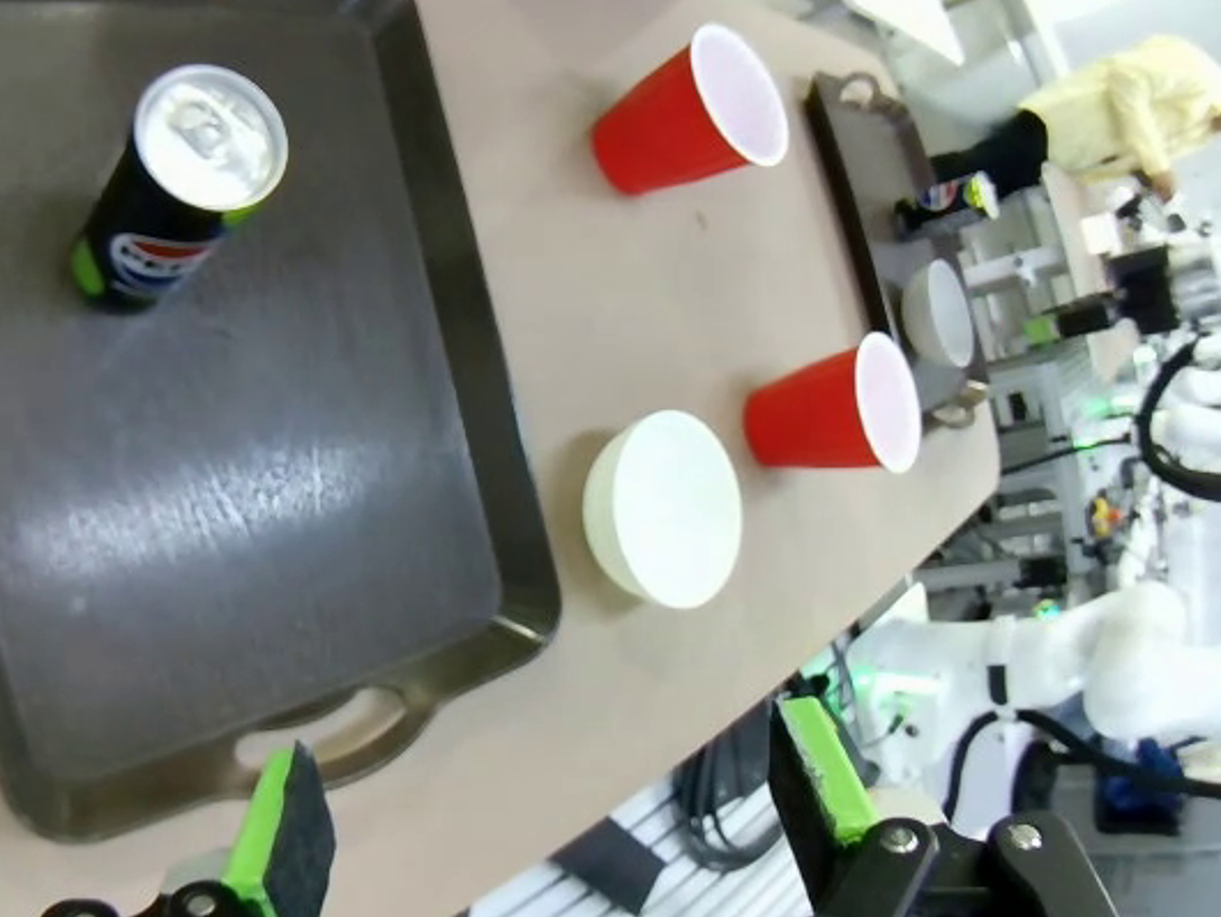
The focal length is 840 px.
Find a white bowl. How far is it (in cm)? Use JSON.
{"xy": [664, 508], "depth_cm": 46.5}
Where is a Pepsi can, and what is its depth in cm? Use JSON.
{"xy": [180, 178], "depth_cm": 23.5}
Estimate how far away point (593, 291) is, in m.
0.520
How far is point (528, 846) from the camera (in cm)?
42.0
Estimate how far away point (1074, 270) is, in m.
1.681
